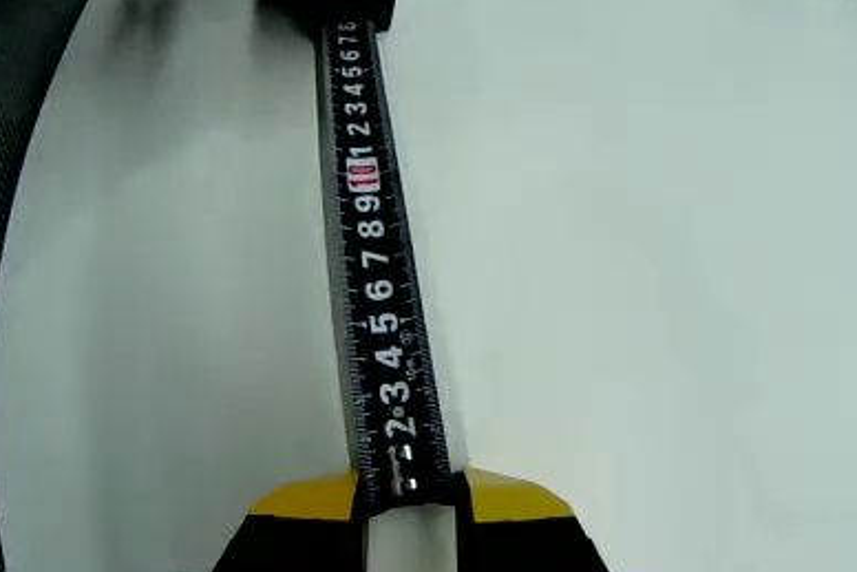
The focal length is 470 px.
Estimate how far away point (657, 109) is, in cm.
17.5
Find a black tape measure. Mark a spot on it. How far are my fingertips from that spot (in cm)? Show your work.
Where the fingertips would meet: at (413, 466), depth ≈ 12.5 cm
Black tape measure: at (387, 363), depth ≈ 12.4 cm
Forward = object depth - fingertip depth = 12.4 - 12.5 = -0.1 cm
Right of the fingertips ≈ -0.7 cm
Down from the fingertips ≈ -3.2 cm
Straight-line distance = √(forward² + right² + down²) = √((-0.1)² + (-0.7)² + (-3.2)²) = 3.3 cm
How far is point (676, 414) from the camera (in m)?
0.128
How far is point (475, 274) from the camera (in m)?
0.149
